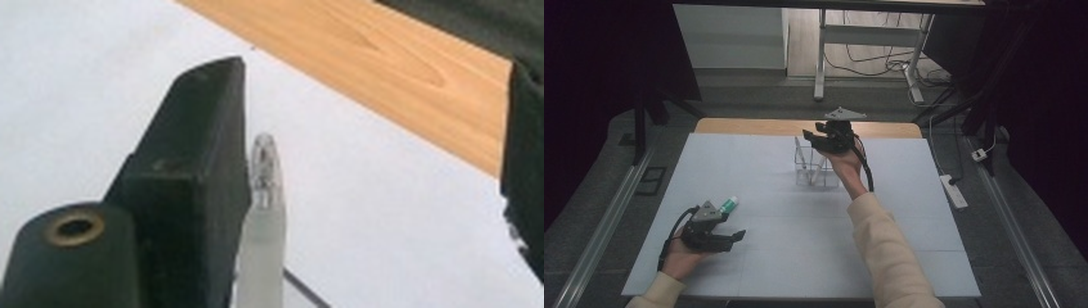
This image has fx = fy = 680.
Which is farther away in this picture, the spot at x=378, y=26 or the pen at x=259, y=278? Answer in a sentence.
In this photo, of the spot at x=378, y=26 and the pen at x=259, y=278, the more distant one is the spot at x=378, y=26.
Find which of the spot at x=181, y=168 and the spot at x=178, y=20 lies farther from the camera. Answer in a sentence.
Ranking the spot at x=181, y=168 and the spot at x=178, y=20 by depth, the farther comes out as the spot at x=178, y=20.
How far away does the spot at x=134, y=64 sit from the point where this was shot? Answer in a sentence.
Looking through the camera, the spot at x=134, y=64 is about 15.2 inches away.
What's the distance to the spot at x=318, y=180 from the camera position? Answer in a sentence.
Relative to the camera, the spot at x=318, y=180 sits at a depth of 12.5 inches.
